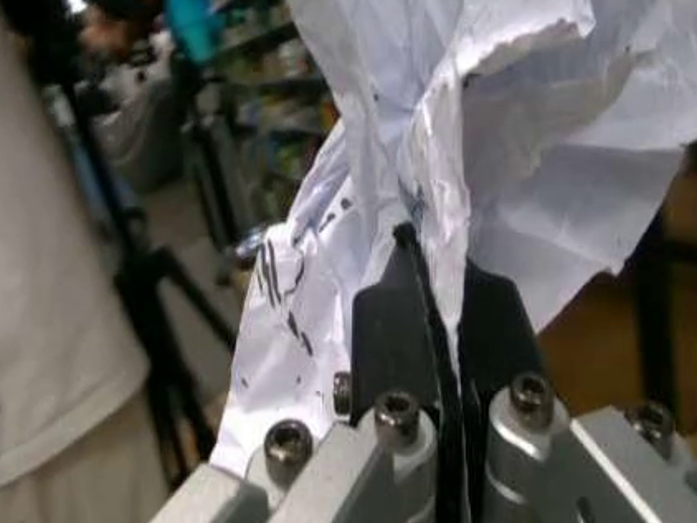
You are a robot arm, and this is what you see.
How far is the spot at <70, 479> from where the picture was taken?
About 64.8 centimeters from the camera.
Find the distance between the spot at <22, 172> and the camera.
The spot at <22, 172> sits about 59.7 centimeters away.
Estimate the distance between the camera and the spot at <76, 310>.
I'd say 62.6 centimeters.
Guess how far the spot at <63, 56> is from the lens.
Approximately 75.5 centimeters.
Can you measure the spot at <70, 479> to the spot at <22, 172>?
Around 27.5 centimeters.
What's the distance to the spot at <27, 340> from the camera position?
Maybe 60.4 centimeters.
What's the camera's distance to the spot at <65, 507>?
Maybe 65.3 centimeters.
